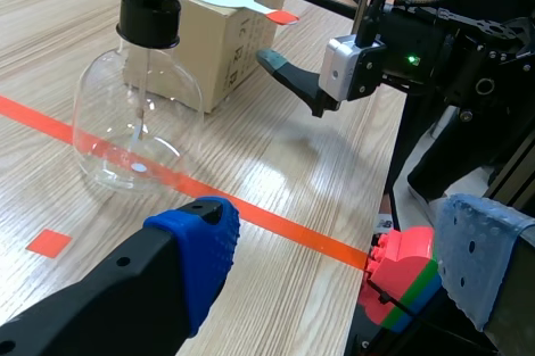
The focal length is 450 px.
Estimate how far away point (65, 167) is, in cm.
34.6
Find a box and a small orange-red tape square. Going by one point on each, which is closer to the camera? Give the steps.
Box: pixel (221, 40), depth ≈ 39.7 cm
Small orange-red tape square: pixel (49, 242), depth ≈ 29.6 cm
Comparison: 29.6 < 39.7
Closer: small orange-red tape square
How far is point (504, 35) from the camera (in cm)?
34.7
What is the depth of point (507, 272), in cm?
10.4
